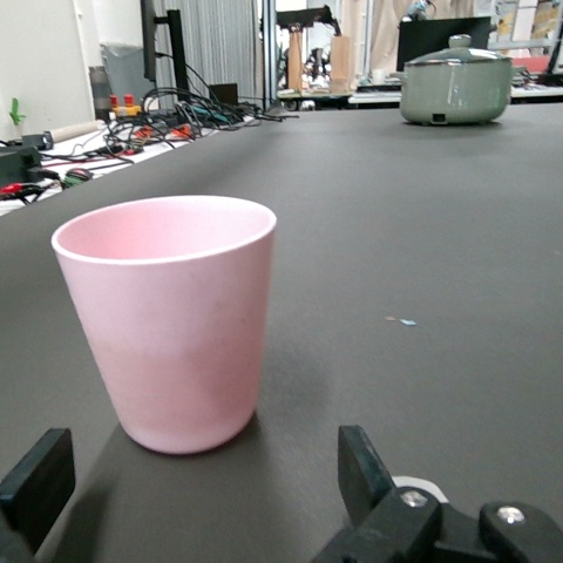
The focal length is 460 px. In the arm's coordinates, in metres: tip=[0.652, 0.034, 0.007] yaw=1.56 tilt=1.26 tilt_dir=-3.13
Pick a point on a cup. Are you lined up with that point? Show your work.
Cup: at (167, 275)
Spot straight below the gripper: (208, 458)
Gap right in the image ≈ -0.004 m
Gap up in the image ≈ -0.008 m (as if seen from straight overhead; perspective puts the point's pixel above the landing spot)
Image right, in the arm's axes = (cos(yaw), sin(yaw)) = (cos(1.56), sin(1.56)) = (0.011, 1.000)
Image up, in the arm's axes = (-sin(yaw), cos(yaw)) = (-1.000, 0.011)
Move = gap right × image right + gap up × image up = -0.004 × (0.011, 1.000) + (-0.008) × (-1.000, 0.011) = (0.008, -0.004) m
New position = tip + move = (0.652, 0.034) + (0.008, -0.004) = (0.660, 0.030) m
Length of the move = √(0.008² + (-0.004)²) = 0.009 m
Lined up (within 0.02 m)? 0.009 < 0.02, so yes
